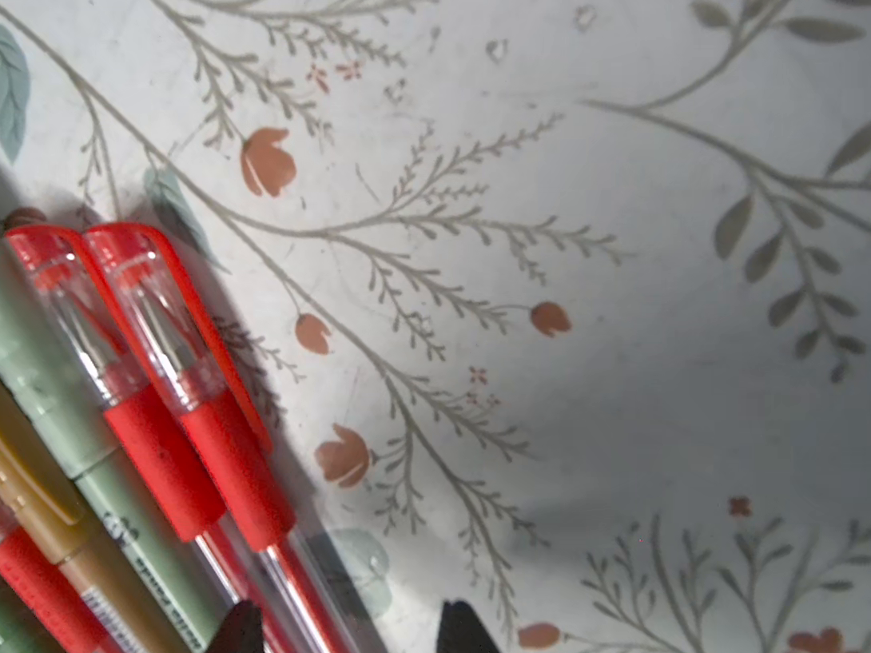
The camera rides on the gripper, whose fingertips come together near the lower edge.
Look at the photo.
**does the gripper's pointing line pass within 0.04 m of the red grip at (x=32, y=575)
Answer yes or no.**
No.

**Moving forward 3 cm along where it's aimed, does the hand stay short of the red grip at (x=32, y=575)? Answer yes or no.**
No.

